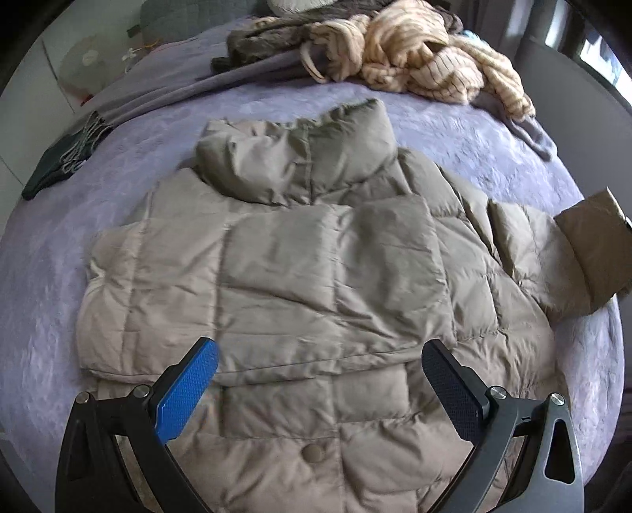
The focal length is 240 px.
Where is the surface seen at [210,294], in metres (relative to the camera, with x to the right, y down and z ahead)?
(-0.091, 0.022, 0.189)

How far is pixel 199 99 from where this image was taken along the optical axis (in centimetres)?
39.7

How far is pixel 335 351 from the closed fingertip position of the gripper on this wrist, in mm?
49

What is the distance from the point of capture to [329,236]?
212mm

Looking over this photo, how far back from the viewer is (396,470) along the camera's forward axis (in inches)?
5.24

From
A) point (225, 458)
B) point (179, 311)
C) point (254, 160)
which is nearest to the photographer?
point (225, 458)

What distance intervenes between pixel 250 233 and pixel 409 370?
0.599 ft

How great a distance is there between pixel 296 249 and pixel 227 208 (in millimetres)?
104

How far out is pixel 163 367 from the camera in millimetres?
160

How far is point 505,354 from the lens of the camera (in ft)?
0.566

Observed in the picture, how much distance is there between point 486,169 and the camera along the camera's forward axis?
0.306 meters

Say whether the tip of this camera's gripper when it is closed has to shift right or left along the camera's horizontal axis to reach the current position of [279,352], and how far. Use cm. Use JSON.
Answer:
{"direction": "left", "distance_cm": 2.8}

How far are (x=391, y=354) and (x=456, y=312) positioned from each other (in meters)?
0.077

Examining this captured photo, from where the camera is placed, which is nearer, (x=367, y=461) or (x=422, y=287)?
(x=367, y=461)

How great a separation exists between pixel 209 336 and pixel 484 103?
0.680 m

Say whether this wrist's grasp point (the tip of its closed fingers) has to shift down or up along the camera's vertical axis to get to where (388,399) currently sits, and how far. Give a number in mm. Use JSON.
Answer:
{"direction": "down", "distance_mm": 68}

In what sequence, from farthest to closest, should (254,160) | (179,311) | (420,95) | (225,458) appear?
(420,95)
(254,160)
(179,311)
(225,458)

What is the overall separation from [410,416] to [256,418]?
118mm

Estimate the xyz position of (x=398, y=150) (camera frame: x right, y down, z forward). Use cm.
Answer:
(9.3, -13.9, 25.6)

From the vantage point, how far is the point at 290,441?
0.495ft

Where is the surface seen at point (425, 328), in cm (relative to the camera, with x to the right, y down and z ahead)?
(8.2, 4.8, 17.5)

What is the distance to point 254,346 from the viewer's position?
16.7 centimetres

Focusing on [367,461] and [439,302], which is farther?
[439,302]

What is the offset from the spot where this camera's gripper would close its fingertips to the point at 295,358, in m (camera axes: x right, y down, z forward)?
(-0.017, 0.030, 0.036)

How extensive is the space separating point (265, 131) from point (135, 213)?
7.78 inches

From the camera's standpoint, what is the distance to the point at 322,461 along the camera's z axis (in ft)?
0.464
